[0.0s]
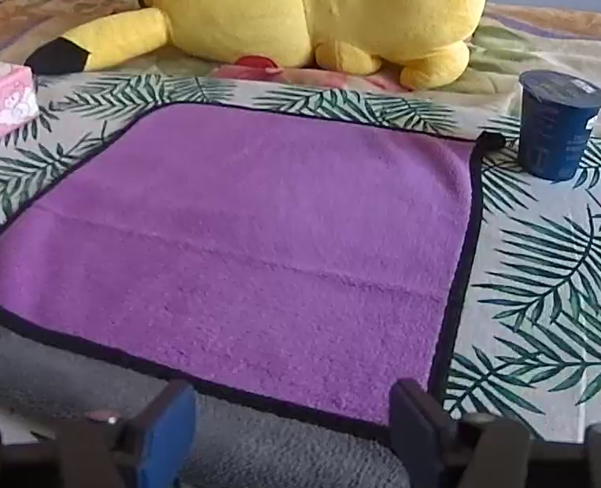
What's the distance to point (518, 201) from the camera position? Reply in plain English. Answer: 37.5 cm from the camera.
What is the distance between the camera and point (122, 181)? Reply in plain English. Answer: It's roughly 38.8 cm from the lens.
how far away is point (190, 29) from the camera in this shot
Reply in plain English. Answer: Looks like 59.6 cm.
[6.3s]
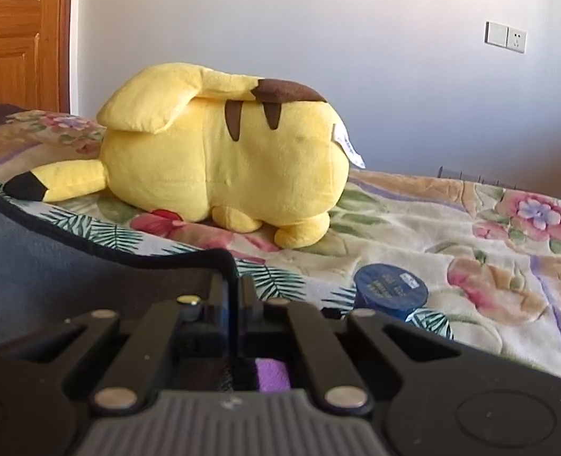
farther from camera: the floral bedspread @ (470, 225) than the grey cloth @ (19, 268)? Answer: Yes.
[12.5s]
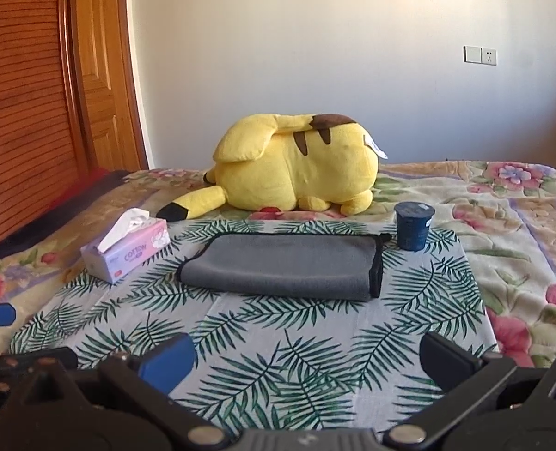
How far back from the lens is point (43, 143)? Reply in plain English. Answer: It's roughly 81.9 cm from the lens.
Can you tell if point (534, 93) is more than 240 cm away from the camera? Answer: No.
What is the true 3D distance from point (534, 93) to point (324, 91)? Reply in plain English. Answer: About 108.1 cm.
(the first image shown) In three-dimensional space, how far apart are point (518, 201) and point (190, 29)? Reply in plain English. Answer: ~40.1 cm
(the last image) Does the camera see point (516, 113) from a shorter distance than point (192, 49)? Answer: Yes.
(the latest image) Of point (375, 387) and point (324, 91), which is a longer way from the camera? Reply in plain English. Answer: Point (324, 91), it's more distant.
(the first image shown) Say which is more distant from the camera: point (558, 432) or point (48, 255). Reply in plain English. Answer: Probably point (48, 255).
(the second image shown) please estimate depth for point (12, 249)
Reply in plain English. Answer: Maybe 16.2 cm.
